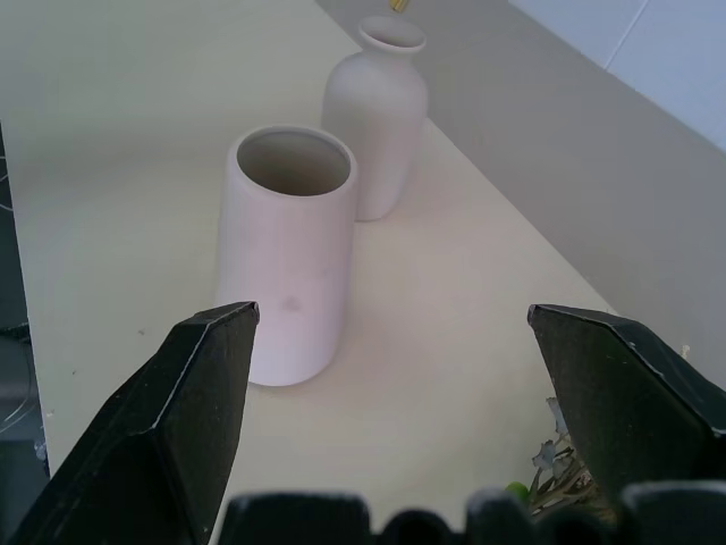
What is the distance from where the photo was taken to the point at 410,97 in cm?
31.8

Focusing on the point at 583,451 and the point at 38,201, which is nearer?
the point at 583,451

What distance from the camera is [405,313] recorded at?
1.101ft

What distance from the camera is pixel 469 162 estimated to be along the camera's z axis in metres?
0.490

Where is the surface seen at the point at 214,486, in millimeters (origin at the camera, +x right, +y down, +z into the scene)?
(-24, 36, 74)

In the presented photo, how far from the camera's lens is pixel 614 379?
7.3 cm

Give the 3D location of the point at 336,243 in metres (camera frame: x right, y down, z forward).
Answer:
(-0.010, -0.013, 0.210)

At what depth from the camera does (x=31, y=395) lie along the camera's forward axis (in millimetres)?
465

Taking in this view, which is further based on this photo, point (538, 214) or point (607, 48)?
point (607, 48)

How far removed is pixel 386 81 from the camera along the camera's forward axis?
304mm

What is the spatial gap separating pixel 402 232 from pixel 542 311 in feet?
0.991

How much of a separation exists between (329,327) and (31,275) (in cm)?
20.4

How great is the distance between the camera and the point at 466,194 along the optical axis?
1.491ft

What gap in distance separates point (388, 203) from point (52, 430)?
0.285 meters

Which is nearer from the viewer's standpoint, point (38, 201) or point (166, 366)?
point (166, 366)

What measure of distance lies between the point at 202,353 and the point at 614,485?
71 mm

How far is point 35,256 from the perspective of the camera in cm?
30.2

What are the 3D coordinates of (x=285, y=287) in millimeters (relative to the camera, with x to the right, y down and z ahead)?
(-34, 8, 212)

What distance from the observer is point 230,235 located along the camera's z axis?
20.8cm

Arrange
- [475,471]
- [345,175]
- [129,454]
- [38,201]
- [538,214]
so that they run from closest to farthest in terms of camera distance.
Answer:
1. [129,454]
2. [345,175]
3. [475,471]
4. [38,201]
5. [538,214]

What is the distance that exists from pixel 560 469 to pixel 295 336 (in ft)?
0.533

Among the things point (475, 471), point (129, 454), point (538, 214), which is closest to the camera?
point (129, 454)

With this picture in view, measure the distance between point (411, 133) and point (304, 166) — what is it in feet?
0.459
